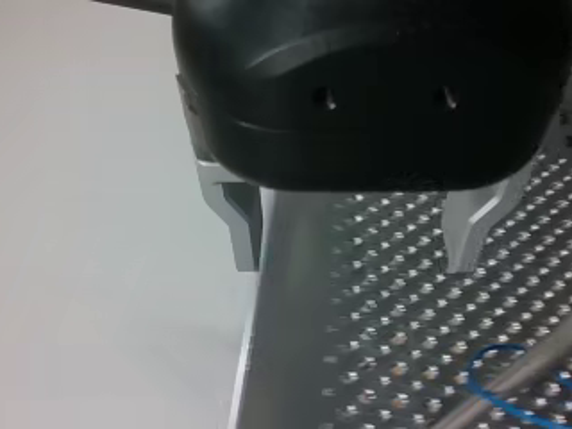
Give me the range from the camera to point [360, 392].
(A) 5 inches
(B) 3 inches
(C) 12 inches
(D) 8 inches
(C)

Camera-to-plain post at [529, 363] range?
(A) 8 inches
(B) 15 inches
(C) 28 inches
(A)

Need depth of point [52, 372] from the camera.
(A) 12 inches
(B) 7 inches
(A)

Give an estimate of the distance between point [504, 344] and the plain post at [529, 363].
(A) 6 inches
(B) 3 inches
(A)

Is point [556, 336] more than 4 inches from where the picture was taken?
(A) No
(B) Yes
(B)

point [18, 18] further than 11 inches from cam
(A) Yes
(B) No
(A)

